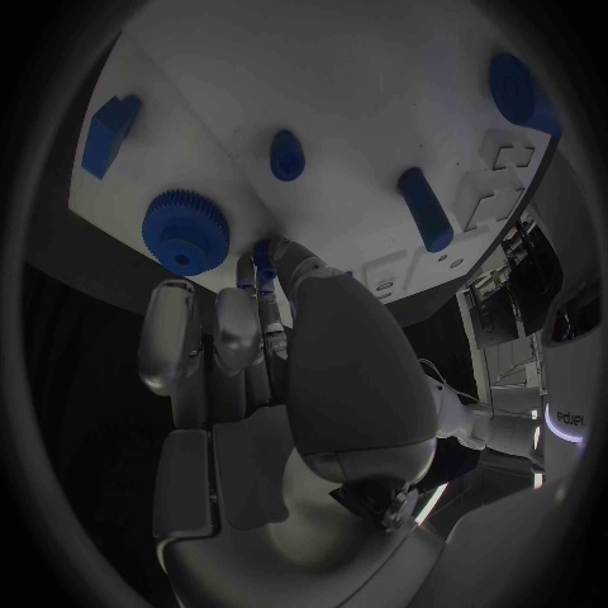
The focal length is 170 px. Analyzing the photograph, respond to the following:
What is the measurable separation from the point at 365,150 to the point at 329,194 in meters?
0.027

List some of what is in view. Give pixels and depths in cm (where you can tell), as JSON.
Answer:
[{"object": "round blue peg", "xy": [288, 155], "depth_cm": 5.1}, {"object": "blue gear", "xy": [185, 228], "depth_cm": 8.4}, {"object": "blue block", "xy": [112, 133]}, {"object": "blue cylinder", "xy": [426, 209], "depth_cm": 6.6}]

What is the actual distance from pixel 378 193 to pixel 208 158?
95 mm

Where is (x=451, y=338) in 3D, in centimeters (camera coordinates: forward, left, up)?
(114.4, -134.4, -24.9)

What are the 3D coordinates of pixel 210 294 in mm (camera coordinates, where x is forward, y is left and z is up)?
(186, 106, 9)

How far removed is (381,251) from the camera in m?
0.162

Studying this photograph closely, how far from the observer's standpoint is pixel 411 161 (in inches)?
2.64

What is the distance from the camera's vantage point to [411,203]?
0.073 metres

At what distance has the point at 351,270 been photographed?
18.7 centimetres

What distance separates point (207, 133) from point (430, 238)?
0.375 feet

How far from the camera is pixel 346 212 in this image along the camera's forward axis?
3.81 inches

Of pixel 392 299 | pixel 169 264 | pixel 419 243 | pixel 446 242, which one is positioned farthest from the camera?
pixel 392 299

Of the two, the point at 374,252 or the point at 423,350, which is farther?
the point at 423,350

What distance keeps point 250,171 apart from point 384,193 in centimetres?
7.5

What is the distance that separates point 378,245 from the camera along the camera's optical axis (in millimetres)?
152

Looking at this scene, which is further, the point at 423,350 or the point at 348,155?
the point at 423,350

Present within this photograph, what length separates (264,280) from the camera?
0.139 meters

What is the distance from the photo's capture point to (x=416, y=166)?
69mm
